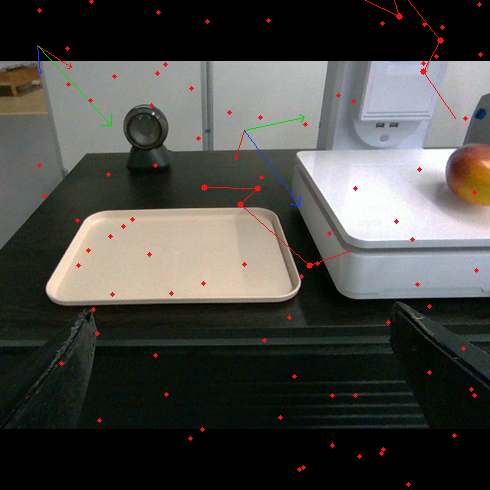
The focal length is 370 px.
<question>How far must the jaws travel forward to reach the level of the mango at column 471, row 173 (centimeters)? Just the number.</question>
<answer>29.4</answer>
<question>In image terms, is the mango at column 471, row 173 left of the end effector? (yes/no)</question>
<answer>No</answer>
